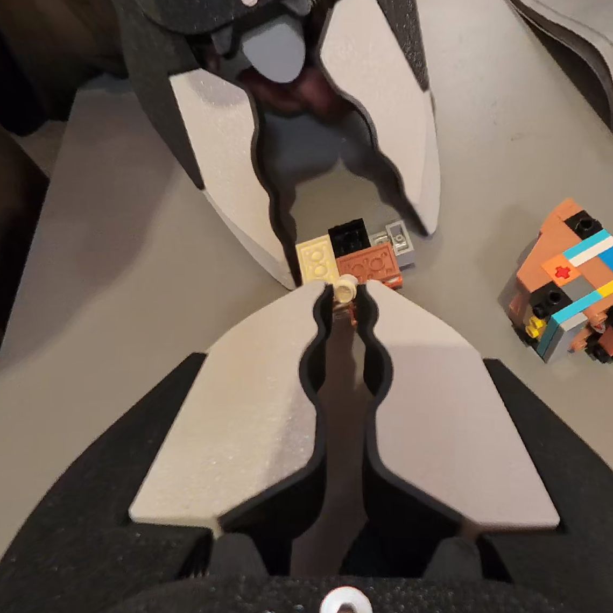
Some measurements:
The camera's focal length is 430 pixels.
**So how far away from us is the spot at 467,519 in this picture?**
It's 6.1 centimeters away.

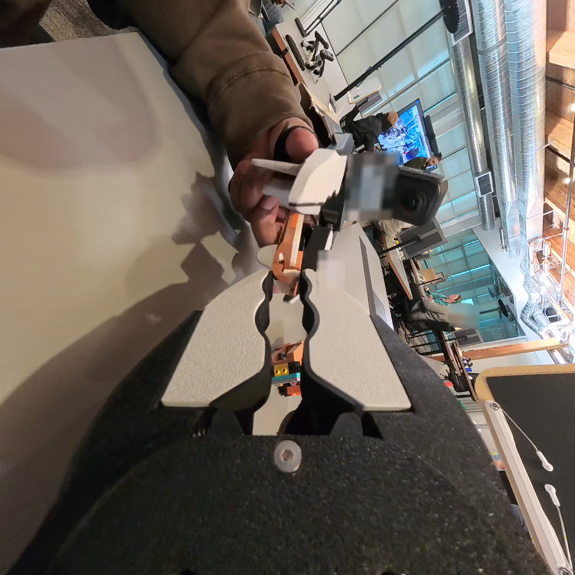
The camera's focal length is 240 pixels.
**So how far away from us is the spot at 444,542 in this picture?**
It's 4.0 centimeters away.

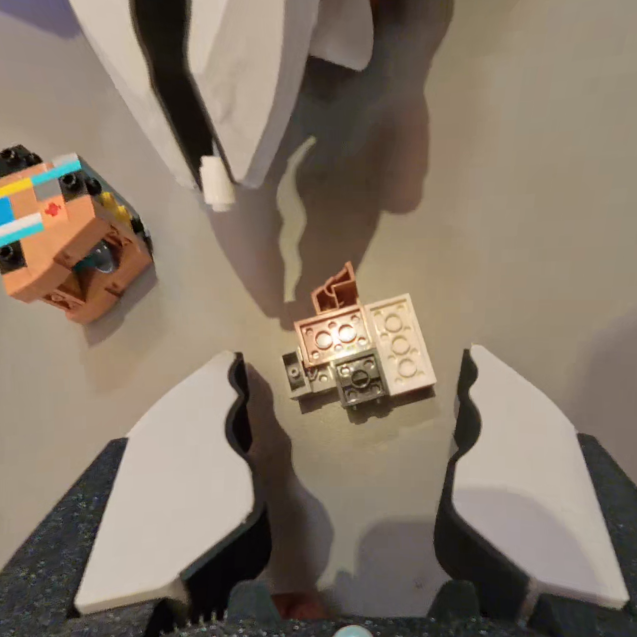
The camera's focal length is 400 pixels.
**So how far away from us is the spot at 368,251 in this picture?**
It's 15.8 centimeters away.

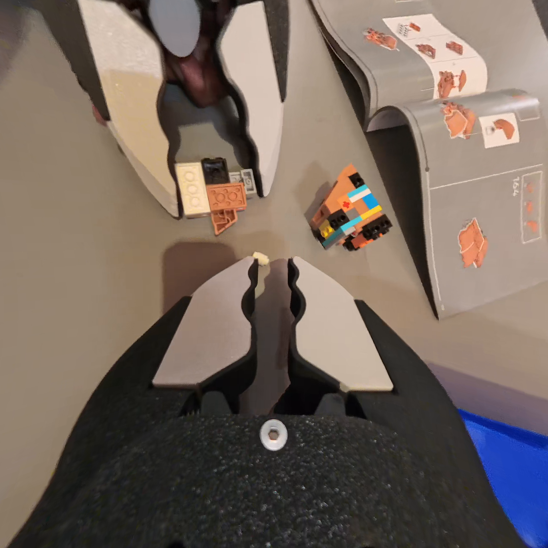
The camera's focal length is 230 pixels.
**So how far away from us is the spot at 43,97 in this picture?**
It's 15.9 centimeters away.

